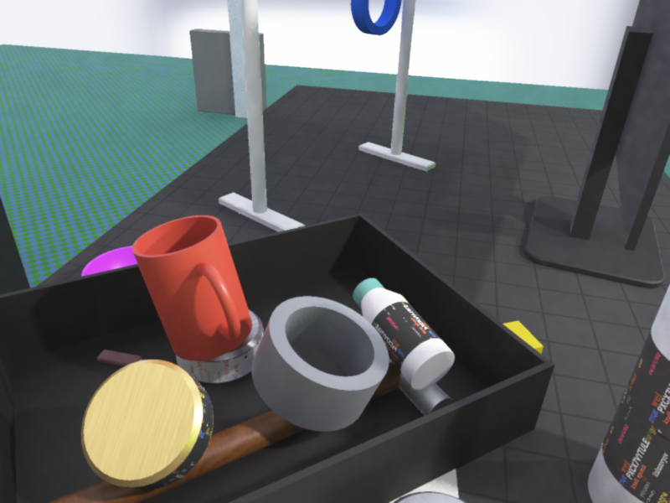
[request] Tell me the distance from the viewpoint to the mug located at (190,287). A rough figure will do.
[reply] The camera sees the mug located at (190,287) at a depth of 42cm.
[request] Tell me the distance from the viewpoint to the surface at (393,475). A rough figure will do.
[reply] From where the picture was taken, the surface at (393,475) is about 38cm away.
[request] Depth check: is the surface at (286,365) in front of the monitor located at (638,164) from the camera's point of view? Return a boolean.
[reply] True
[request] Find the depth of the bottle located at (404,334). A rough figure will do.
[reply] The bottle located at (404,334) has a depth from the camera of 45cm.
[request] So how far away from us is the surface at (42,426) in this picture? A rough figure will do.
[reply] The camera sees the surface at (42,426) at a depth of 44cm.
